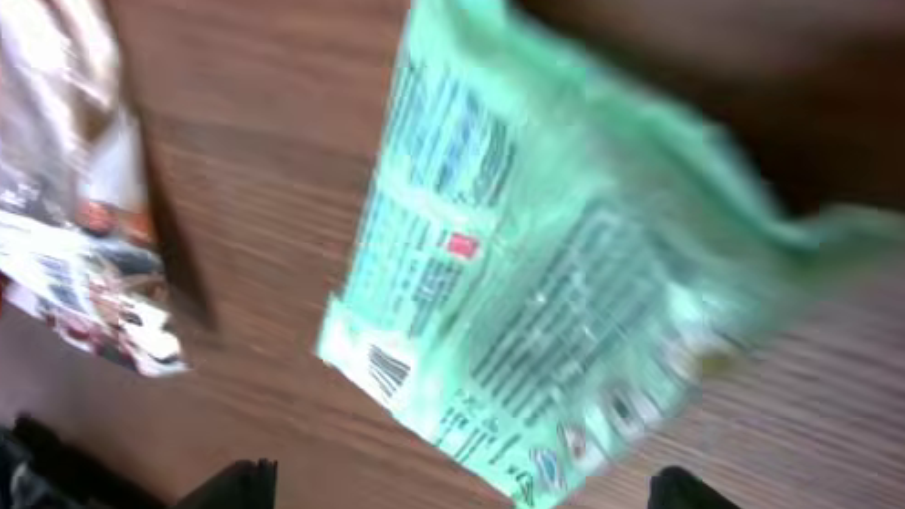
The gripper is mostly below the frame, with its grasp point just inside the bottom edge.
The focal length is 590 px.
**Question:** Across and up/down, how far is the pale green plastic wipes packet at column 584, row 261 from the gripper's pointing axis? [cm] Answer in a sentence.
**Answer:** To line the gripper up with the pale green plastic wipes packet at column 584, row 261 in its own frame, it should move 1.9 cm right and 3.4 cm up.

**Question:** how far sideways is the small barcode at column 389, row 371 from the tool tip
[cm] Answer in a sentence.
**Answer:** In the left-right direction, the small barcode at column 389, row 371 is displaced from the claw by 1.9 cm left.

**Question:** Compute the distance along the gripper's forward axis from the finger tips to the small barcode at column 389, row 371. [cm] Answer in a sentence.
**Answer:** Counting only the direction the gripper points, the small barcode at column 389, row 371 is ahead of the jaw tips by 5.5 cm.

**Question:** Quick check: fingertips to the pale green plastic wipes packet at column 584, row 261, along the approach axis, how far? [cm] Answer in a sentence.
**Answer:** Depth-wise, along the approach, the pale green plastic wipes packet at column 584, row 261 lies in front of the fingers by 1.6 cm.

